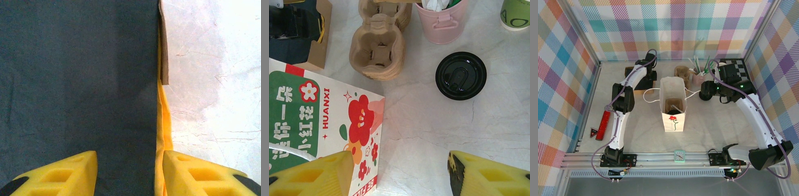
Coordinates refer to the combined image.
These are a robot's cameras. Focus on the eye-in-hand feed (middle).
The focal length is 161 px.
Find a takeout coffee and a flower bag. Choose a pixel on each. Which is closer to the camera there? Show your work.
Takeout coffee: pixel (460, 75), depth ≈ 31.3 cm
Flower bag: pixel (318, 118), depth ≈ 18.7 cm
Comparison: 18.7 < 31.3
Closer to the camera: flower bag
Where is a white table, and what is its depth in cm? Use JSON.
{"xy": [432, 135], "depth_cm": 33.9}
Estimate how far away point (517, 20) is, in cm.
28.9
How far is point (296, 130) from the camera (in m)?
0.161
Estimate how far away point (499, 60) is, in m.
0.322
